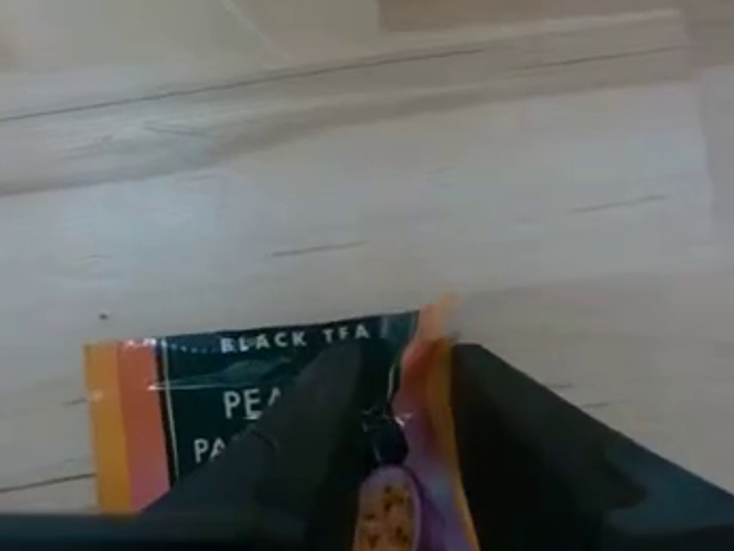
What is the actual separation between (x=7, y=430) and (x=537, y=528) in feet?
0.237

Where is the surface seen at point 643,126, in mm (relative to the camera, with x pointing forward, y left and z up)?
(107, -42, 23)

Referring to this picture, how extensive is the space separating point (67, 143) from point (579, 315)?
0.262ft

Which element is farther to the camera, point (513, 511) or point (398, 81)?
point (398, 81)

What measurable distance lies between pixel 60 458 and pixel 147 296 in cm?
2.5

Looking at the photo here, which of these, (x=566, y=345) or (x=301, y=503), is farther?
(x=566, y=345)

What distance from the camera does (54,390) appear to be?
0.318ft

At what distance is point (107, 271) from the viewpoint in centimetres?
9.8

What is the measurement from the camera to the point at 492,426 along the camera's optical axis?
0.086 meters

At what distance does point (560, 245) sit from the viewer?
0.105m

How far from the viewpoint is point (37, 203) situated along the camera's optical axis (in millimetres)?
97

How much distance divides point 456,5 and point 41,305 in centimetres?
7.6

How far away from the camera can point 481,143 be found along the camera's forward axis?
0.104 m

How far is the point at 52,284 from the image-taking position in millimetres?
97

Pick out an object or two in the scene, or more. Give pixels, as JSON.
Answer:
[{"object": "dark top band", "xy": [211, 424]}]

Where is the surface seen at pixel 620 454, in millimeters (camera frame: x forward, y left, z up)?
(72, -26, -18)

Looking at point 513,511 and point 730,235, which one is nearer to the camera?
point 513,511

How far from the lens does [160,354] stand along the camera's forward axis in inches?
3.71
